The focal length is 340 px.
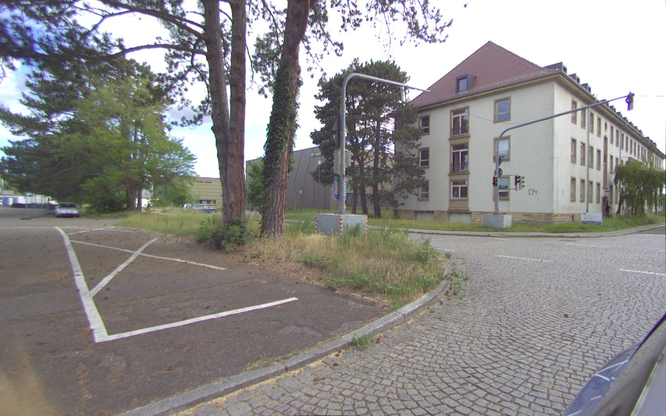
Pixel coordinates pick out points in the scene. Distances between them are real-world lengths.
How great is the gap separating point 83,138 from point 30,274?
31.7m

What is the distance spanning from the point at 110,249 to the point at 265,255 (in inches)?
170

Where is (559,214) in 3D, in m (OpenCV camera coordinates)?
(19.11, 0.79, 28.51)

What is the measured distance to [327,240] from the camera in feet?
35.8

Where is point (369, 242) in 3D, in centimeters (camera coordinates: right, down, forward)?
(131, 118, 1093)

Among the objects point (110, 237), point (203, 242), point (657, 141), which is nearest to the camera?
point (203, 242)

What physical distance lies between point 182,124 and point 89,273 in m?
10.3

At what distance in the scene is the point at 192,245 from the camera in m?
10.3

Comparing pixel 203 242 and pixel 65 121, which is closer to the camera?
pixel 203 242

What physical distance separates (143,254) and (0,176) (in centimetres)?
4183

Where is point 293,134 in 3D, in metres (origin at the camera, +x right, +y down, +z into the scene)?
(-1.09, -2.09, 10.80)

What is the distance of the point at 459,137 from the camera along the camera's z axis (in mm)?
34737

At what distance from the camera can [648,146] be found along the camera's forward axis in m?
55.8

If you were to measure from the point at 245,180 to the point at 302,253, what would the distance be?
12.3ft

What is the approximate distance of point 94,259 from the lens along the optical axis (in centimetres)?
795

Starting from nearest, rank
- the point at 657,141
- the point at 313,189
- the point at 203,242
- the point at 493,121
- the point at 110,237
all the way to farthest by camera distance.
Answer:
1. the point at 203,242
2. the point at 110,237
3. the point at 493,121
4. the point at 313,189
5. the point at 657,141

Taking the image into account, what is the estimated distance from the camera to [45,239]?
1069 centimetres

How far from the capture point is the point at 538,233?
1976 cm

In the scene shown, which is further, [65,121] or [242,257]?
[65,121]

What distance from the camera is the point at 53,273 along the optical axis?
21.2ft

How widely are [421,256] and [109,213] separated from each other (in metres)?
35.6

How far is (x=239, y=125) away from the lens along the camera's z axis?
33.7 feet
